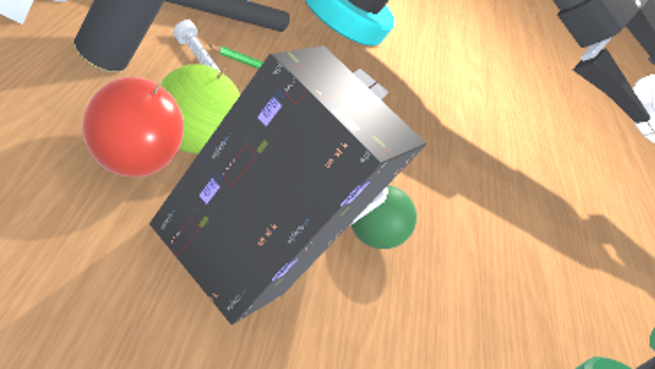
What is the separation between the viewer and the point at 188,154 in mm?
626

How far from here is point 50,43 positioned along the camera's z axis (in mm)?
616

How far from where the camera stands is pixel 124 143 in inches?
20.09

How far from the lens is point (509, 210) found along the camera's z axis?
92.9 cm

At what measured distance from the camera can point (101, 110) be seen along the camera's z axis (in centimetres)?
51.1

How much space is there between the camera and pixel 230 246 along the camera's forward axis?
50.3 centimetres

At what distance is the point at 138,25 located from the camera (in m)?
0.610
